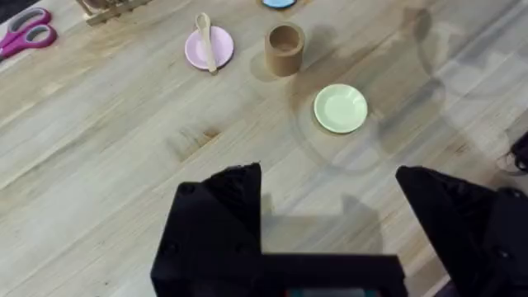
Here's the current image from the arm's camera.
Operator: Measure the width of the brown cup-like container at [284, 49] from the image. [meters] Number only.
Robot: 0.06
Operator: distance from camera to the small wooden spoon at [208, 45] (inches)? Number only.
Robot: 19
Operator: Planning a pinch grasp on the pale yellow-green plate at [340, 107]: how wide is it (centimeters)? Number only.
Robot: 8
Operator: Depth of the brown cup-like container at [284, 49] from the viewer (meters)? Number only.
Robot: 0.47
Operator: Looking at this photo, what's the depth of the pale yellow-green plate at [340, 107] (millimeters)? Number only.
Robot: 461
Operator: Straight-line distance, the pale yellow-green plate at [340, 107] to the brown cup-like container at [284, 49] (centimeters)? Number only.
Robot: 12
